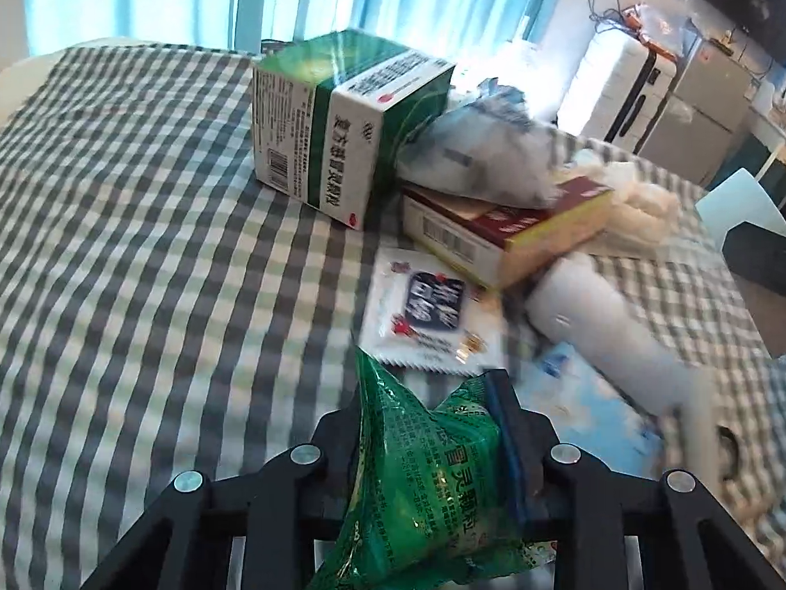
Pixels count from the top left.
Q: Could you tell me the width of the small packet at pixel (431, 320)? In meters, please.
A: Probably around 0.070 m.
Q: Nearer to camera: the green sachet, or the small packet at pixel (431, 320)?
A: The green sachet.
